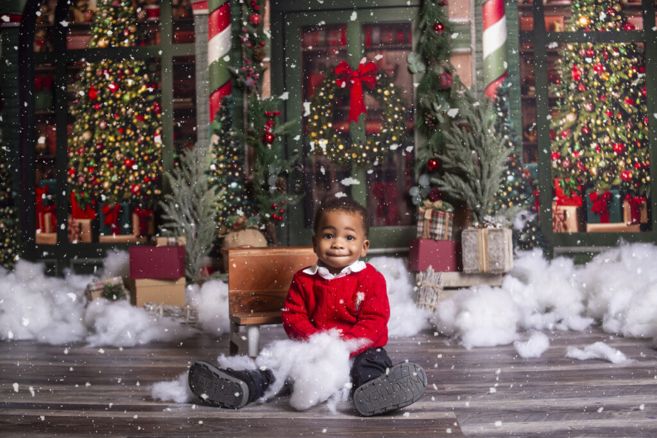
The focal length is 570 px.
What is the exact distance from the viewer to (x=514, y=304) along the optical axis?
4172mm

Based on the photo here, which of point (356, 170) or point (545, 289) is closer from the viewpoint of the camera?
point (545, 289)

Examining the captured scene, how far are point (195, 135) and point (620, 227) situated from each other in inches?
171

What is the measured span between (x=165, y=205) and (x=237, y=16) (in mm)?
2037

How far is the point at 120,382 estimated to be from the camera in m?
2.94

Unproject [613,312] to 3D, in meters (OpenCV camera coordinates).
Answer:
(2.03, 0.67, 4.04)

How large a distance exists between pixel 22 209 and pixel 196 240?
213 cm

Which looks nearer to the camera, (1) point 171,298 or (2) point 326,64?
(1) point 171,298

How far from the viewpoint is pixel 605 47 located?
5.61 meters

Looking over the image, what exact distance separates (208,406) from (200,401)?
0.07 meters

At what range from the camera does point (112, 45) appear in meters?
5.79

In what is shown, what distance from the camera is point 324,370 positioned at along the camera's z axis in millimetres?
2385

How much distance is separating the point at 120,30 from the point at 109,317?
323cm

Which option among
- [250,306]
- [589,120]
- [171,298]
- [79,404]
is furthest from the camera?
[589,120]

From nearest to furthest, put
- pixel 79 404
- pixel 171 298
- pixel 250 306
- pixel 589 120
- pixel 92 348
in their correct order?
pixel 79 404 < pixel 250 306 < pixel 92 348 < pixel 171 298 < pixel 589 120

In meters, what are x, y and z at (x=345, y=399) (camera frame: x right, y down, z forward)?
(0.07, 0.79, 2.47)

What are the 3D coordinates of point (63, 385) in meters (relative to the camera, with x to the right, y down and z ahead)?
(-1.36, 0.85, 2.90)

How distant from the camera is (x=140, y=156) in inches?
225

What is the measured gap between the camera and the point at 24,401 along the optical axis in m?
2.62

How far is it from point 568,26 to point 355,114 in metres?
2.31

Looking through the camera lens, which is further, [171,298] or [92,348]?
[171,298]

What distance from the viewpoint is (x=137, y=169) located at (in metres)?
5.73

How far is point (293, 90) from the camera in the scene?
18.5 feet
